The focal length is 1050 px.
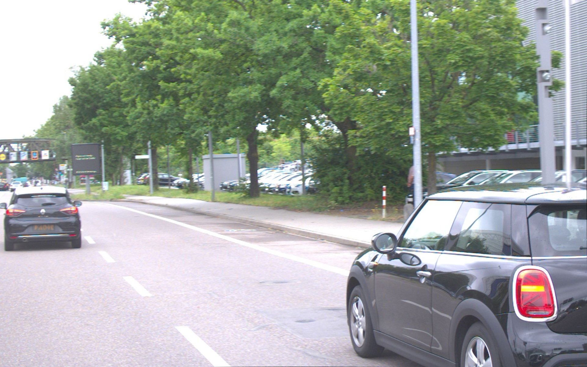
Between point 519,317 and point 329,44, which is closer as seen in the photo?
point 519,317

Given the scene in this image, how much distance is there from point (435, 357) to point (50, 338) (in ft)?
14.3

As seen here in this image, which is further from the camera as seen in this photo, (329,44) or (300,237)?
(329,44)

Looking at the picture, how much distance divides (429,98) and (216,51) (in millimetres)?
11457

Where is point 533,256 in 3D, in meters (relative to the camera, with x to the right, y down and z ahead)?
(1.52, 0.48, 6.59)

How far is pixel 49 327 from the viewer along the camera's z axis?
11282 millimetres

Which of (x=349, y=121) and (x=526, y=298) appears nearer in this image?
(x=526, y=298)

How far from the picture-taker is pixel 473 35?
101 ft

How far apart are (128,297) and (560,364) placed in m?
9.28

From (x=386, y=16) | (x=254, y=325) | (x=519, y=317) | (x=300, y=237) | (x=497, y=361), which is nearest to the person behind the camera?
(x=519, y=317)

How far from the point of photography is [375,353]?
827 centimetres

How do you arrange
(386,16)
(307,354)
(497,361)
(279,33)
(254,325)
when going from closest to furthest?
(497,361) < (307,354) < (254,325) < (386,16) < (279,33)

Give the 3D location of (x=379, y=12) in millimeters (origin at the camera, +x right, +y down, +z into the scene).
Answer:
(2637, -4980, 31457)

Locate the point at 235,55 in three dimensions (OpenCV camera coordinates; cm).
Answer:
(-203, -447, 3799)

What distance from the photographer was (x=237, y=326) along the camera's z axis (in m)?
11.0

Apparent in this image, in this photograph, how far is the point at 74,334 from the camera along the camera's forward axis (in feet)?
34.9

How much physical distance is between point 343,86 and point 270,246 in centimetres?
814

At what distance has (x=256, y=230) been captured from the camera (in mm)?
30081

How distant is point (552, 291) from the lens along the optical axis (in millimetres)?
5630

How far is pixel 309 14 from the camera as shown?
3403 centimetres

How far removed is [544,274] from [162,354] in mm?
4673

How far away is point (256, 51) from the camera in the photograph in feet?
113

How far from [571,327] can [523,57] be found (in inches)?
867
